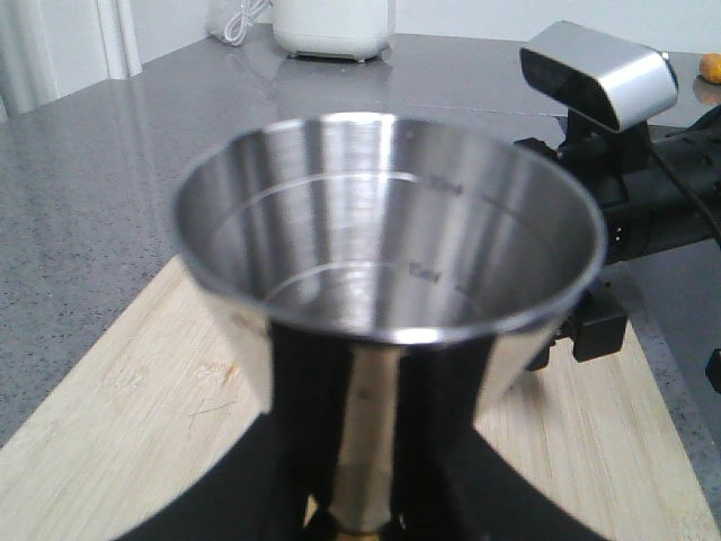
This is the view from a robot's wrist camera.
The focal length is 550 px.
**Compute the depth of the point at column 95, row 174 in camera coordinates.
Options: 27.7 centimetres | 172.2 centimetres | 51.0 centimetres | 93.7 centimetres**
51.0 centimetres

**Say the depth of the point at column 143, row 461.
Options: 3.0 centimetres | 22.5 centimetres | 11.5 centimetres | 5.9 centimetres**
22.5 centimetres

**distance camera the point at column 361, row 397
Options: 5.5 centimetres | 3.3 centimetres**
5.5 centimetres

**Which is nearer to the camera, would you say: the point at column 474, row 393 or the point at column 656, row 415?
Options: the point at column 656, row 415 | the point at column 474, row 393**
the point at column 474, row 393

